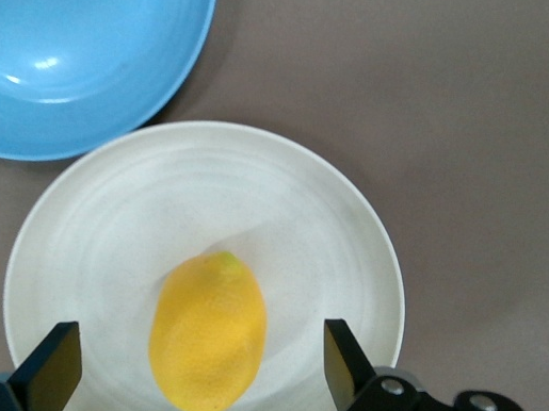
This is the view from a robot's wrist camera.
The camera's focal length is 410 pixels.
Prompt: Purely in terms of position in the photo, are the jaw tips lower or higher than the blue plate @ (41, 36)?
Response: lower

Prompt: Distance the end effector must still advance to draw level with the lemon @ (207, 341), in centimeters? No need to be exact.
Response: 3

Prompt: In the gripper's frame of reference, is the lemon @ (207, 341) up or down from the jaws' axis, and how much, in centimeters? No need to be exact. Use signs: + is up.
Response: -2

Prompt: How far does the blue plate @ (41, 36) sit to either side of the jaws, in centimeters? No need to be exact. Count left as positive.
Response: +9

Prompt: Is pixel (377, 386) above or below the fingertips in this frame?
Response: below

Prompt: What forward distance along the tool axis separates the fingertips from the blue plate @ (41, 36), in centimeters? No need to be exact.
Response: 8

